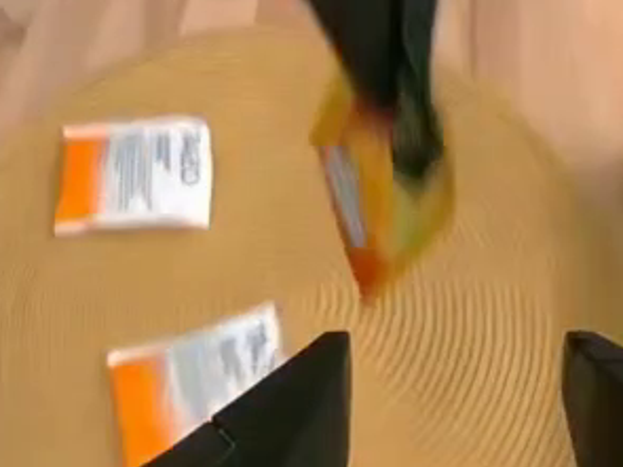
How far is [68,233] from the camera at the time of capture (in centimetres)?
37.9

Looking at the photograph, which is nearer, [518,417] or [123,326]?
[518,417]

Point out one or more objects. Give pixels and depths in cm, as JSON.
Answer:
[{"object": "sachet", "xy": [379, 201], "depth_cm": 17.8}]

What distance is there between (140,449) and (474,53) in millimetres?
299

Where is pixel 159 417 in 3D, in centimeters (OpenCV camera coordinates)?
(-6.9, 8.5, 32.7)

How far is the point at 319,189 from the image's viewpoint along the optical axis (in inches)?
15.22

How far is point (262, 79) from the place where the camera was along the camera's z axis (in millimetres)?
424

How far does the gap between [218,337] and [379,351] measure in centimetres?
7.9

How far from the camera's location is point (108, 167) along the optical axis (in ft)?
1.28

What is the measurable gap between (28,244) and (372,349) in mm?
187

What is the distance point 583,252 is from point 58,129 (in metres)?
0.30

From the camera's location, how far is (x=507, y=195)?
38.1 centimetres

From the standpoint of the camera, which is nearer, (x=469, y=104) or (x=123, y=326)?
(x=123, y=326)

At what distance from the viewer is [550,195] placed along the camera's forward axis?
0.38 m

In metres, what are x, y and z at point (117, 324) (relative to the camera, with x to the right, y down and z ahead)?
(-0.094, 0.045, 0.354)

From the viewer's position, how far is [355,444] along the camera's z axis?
32.0cm

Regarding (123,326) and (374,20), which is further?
(123,326)

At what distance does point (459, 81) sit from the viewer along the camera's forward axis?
42.1cm
